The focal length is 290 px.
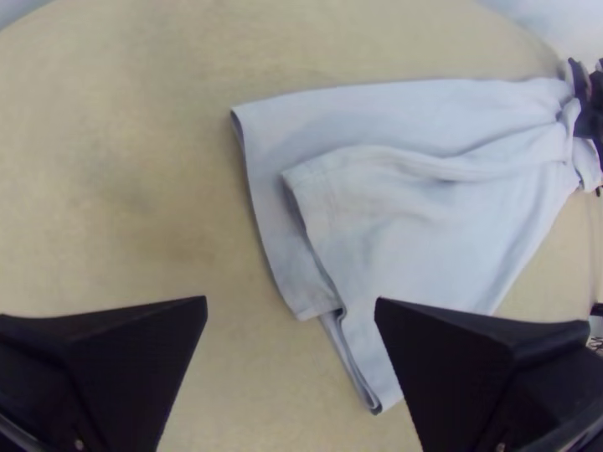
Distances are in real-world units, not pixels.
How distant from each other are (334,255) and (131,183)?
121 mm

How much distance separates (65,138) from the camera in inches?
4.94

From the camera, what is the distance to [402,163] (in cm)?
16.4

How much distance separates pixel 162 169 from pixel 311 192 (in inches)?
3.31

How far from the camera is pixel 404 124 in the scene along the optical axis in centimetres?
19.2

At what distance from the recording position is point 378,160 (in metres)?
0.156

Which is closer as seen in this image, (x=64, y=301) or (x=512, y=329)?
(x=512, y=329)

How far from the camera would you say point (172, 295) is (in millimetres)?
143

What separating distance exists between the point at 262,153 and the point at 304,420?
0.560ft

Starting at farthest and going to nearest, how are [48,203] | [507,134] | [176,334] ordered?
[507,134]
[48,203]
[176,334]

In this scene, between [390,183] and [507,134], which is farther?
[507,134]

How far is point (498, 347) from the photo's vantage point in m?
0.047

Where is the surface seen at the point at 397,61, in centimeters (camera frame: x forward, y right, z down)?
(20.8, 8.3, -14.0)

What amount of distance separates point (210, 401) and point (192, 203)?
4.65 inches

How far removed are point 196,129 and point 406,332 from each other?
0.484 feet

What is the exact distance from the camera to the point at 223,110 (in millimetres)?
159

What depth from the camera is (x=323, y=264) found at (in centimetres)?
15.6

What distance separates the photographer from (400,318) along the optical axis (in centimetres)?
8.6

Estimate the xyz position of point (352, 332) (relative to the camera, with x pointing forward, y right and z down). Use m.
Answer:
(0.174, 0.033, 0.068)

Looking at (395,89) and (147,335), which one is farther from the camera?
(395,89)

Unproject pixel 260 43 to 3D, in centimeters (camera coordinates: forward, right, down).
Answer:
(16.9, -2.7, -12.5)

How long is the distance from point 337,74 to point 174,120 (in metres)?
0.117

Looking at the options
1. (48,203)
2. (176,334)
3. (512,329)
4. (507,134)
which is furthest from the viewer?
(507,134)
